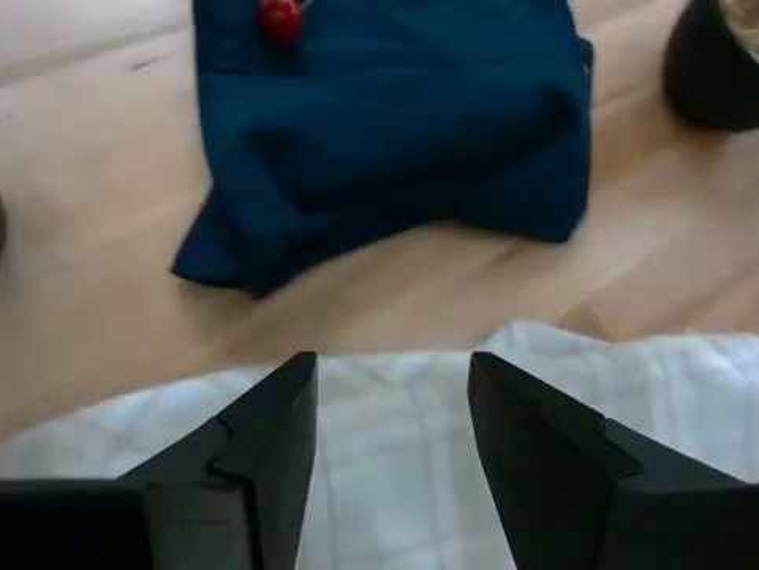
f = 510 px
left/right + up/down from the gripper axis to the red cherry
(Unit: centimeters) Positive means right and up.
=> -4.8, +8.9
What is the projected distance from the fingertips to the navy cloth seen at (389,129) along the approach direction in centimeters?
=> 13.8
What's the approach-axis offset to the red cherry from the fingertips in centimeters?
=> 18.6
